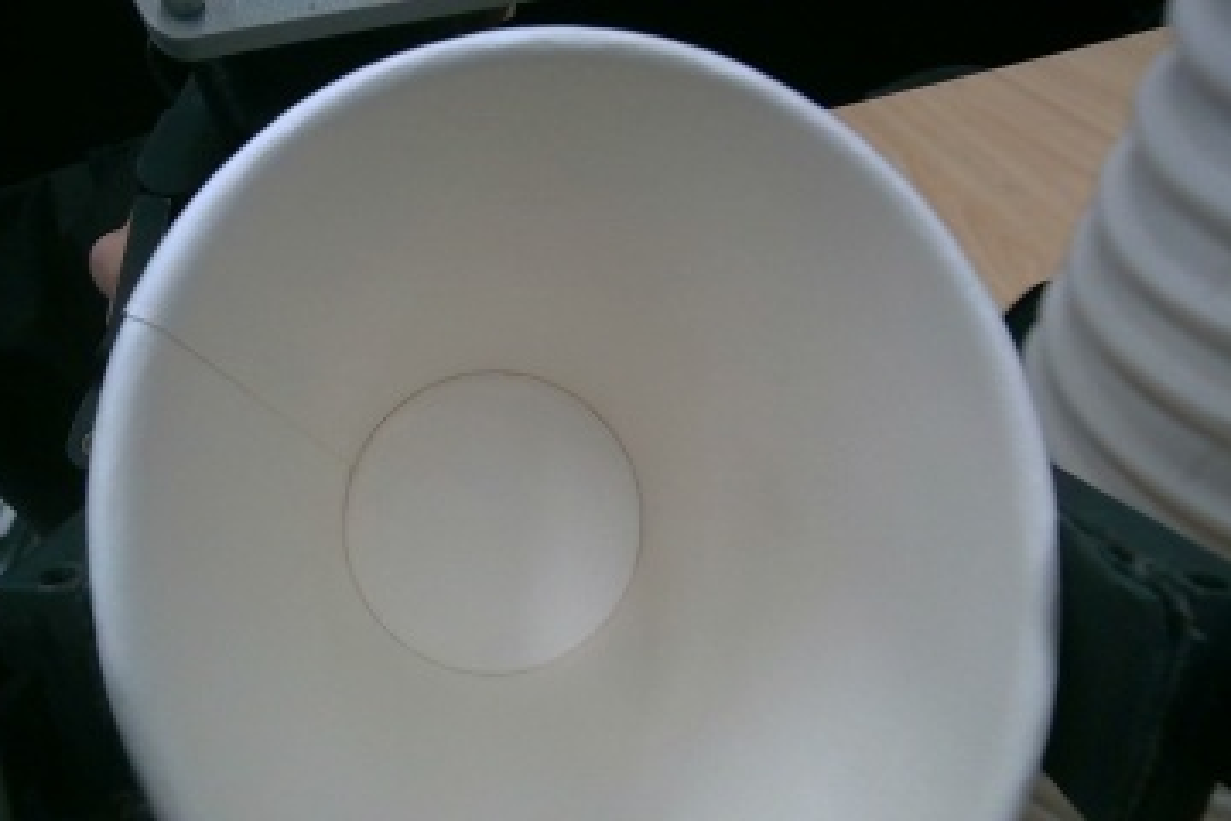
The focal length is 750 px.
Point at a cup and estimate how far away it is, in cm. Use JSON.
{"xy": [541, 463], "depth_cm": 12.2}
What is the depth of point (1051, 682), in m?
0.067
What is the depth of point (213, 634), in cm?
7.1
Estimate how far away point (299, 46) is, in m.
0.134
